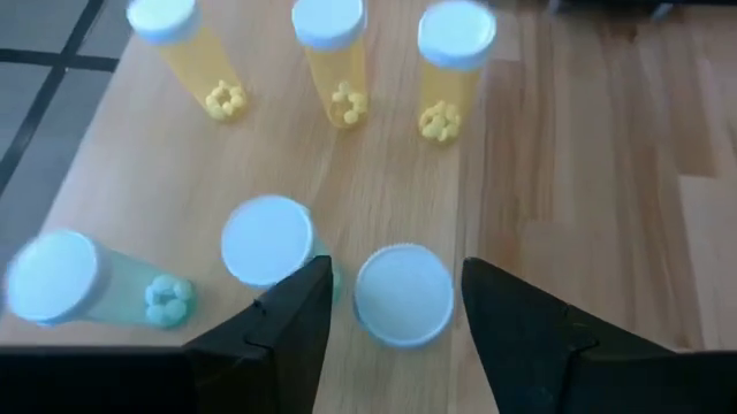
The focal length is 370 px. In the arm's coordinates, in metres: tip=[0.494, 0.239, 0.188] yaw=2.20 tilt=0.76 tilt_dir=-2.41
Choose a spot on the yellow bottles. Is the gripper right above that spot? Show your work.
Yellow bottles: at (332, 58)
Where the gripper would land: (405, 274)
Error right in the image ≈ -0.024 m
Error up in the image ≈ 0.081 m
Image right, in the arm's axes = (cos(yaw), sin(yaw)) = (cos(2.20), sin(2.20)) = (-0.589, 0.808)
Image up, in the arm's axes = (-sin(yaw), cos(yaw)) = (-0.808, -0.589)
Move = error right * image right + error up * image up = -0.024 * (-0.589, 0.808) + 0.081 * (-0.808, -0.589) = (-0.051, -0.067) m
New position = tip + move = (0.494, 0.239) + (-0.051, -0.067) = (0.443, 0.172) m
Distance to move = sqrt((-0.051)^2 + (-0.067)^2) = 0.084 m
Lined up (within 0.02 m)? 0.084 >= 0.02, so no
